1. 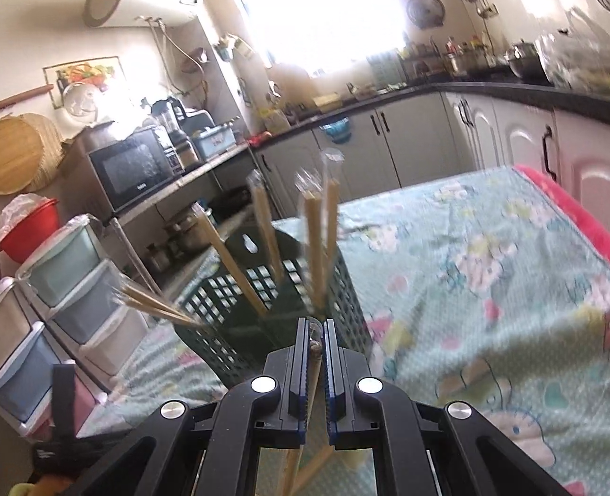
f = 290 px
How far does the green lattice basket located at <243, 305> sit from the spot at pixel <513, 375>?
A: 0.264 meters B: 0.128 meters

A

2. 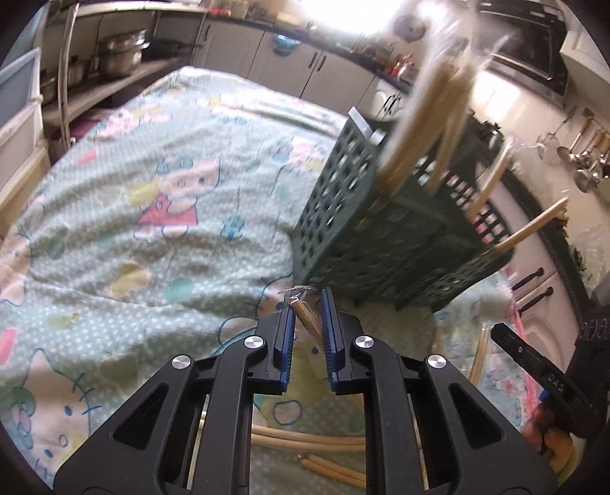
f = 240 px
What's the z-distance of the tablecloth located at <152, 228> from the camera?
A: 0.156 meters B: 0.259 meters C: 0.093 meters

A

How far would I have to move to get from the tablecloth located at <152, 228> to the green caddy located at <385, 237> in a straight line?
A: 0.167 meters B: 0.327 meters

A

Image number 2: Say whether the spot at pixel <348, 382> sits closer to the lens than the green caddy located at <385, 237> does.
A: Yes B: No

A

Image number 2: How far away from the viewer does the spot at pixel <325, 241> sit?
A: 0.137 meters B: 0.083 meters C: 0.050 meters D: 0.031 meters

A

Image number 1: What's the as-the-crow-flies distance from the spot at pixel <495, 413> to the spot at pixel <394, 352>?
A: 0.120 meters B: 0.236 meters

A

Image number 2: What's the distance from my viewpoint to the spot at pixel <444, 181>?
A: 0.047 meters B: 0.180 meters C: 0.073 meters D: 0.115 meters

B

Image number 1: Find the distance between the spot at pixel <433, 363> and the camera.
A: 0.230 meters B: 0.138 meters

A

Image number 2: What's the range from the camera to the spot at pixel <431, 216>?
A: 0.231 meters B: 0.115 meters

B

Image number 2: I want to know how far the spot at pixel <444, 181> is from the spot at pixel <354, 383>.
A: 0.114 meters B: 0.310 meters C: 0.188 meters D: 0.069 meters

C

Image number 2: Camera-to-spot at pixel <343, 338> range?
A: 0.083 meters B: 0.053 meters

A

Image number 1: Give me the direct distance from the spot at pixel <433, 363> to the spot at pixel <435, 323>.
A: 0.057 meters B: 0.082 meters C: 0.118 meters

A

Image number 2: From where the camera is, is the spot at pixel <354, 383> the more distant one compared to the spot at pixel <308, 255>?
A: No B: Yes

A

